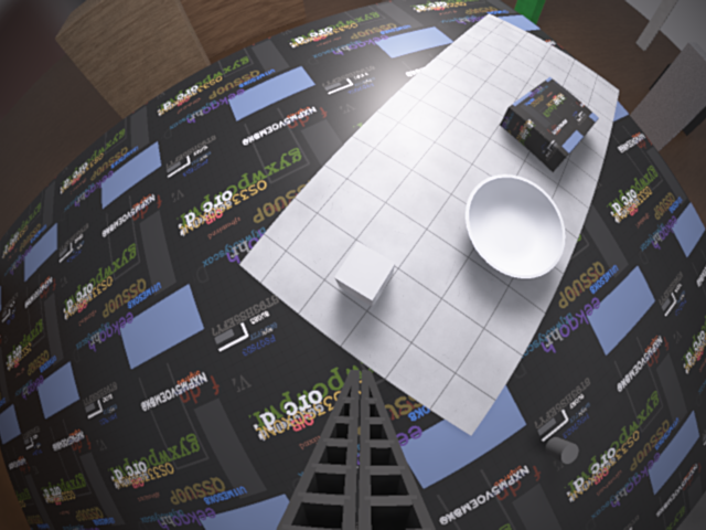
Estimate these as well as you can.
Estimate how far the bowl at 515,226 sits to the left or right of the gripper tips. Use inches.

Maybe 6.1 inches right.

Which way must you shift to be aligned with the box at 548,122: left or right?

Hmm, right.

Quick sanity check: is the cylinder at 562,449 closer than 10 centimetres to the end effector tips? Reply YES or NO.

NO

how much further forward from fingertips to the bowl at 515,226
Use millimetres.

Around 180 millimetres to go.

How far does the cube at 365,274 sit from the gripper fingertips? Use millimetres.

123 millimetres.

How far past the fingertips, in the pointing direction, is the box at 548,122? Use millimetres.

It's 232 millimetres.

